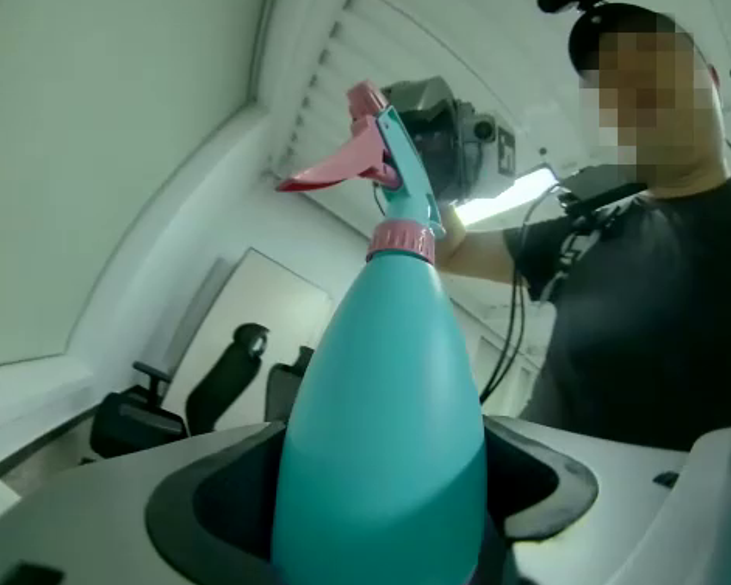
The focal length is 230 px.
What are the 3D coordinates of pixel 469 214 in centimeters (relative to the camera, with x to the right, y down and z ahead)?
(80.9, -61.6, 171.0)

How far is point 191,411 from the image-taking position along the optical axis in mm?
1007

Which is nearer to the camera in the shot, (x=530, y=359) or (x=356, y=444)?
(x=356, y=444)

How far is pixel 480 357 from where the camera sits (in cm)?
369.3

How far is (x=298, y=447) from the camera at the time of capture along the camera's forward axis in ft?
0.235

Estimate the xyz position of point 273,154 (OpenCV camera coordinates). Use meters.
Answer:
(-0.949, -1.437, 2.180)

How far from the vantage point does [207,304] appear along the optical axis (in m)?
2.105

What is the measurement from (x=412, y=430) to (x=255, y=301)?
2212 mm

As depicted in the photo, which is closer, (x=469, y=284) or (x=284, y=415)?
(x=284, y=415)

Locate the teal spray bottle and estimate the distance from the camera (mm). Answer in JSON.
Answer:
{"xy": [382, 436], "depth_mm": 63}

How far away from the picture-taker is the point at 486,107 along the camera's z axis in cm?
124.2

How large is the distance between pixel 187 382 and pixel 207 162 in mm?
1665

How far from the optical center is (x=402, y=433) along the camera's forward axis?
63mm

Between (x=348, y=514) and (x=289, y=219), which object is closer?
(x=348, y=514)

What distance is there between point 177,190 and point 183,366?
1315 mm

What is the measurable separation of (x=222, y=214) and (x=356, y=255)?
5.097 ft

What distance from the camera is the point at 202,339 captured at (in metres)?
1.690

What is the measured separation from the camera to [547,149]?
4.314 feet
